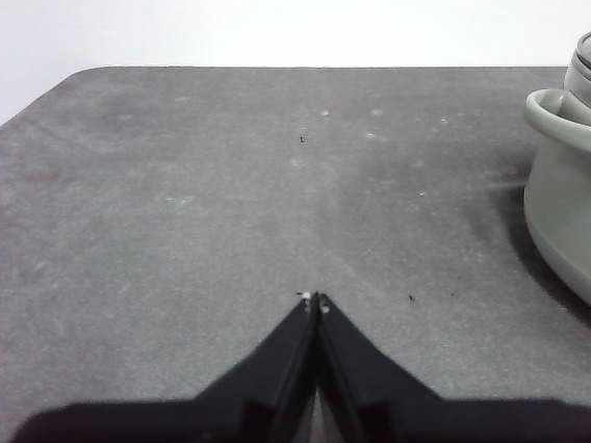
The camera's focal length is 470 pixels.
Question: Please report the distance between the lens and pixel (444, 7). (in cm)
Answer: 69cm

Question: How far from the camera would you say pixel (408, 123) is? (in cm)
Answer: 55cm

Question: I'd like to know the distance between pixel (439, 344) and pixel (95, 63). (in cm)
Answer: 68cm

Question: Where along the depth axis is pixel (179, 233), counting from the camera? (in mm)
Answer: 368mm

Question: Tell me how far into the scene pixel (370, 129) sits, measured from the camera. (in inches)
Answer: 21in

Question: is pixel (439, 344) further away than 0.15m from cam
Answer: Yes

